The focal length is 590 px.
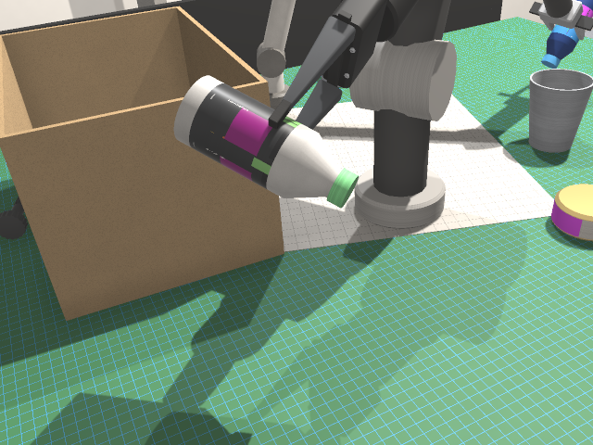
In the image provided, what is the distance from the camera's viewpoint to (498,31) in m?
1.419

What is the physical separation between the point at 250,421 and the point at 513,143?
0.638 meters

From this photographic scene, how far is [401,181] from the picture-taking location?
2.441 feet

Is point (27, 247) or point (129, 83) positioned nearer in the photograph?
point (27, 247)

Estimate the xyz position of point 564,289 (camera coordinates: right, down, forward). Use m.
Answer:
(0.293, 0.073, 0.644)

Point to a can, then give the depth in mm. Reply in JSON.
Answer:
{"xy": [590, 212], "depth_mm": 700}

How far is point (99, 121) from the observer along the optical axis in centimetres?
56.2

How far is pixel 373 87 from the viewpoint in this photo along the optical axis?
681 mm

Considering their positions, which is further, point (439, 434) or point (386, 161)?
point (386, 161)

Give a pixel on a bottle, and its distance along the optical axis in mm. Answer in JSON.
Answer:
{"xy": [259, 145], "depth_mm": 463}

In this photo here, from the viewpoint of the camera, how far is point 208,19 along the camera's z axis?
1244mm

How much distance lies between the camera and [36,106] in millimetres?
890

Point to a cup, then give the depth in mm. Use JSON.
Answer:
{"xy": [557, 108], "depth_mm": 855}

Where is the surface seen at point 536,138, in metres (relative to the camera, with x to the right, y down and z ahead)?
(0.368, -0.128, 0.905)

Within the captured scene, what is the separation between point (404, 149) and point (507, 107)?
0.430m

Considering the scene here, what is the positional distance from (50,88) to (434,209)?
58.6 cm

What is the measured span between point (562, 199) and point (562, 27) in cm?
47.9

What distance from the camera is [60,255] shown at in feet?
2.014

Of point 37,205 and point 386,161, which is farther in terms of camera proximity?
point 386,161

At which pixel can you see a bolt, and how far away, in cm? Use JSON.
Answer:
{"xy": [11, 222], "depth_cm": 78.5}

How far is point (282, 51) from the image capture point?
1051mm
